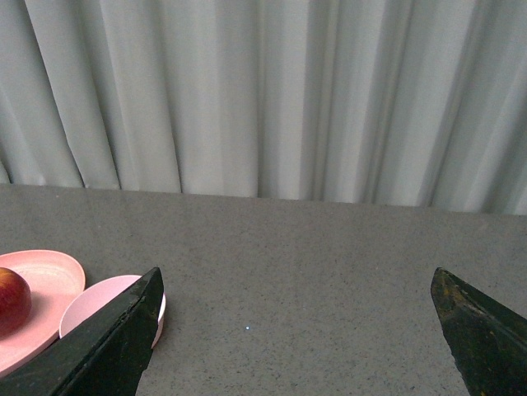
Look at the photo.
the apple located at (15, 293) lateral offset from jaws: Left by 31.9 centimeters
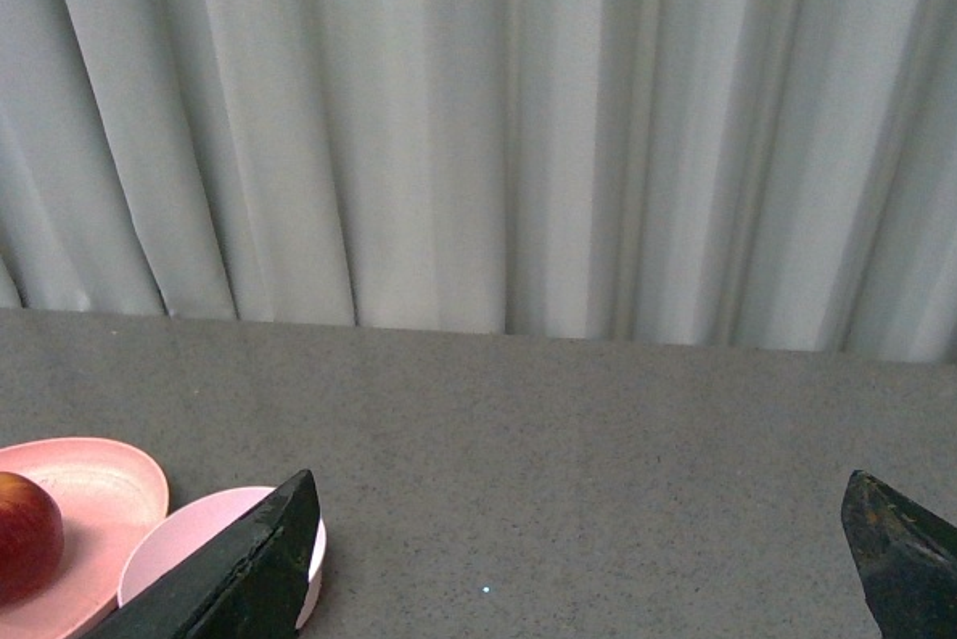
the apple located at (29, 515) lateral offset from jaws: Left by 31.9 centimeters
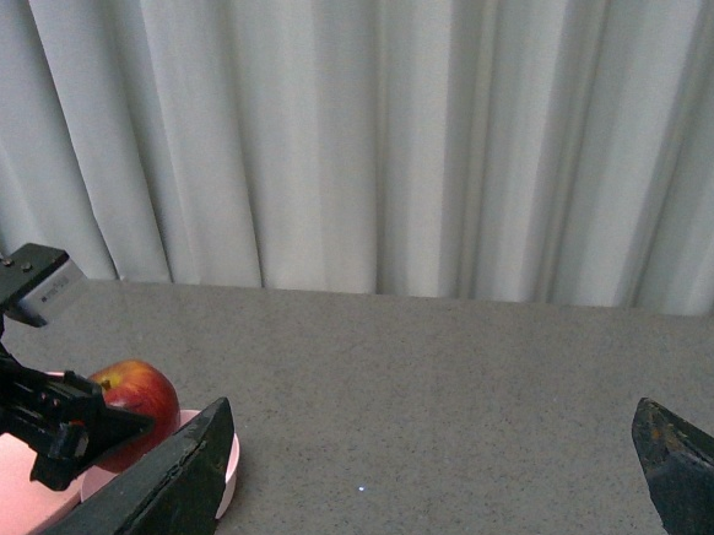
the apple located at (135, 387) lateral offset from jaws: Left by 18.5 centimeters
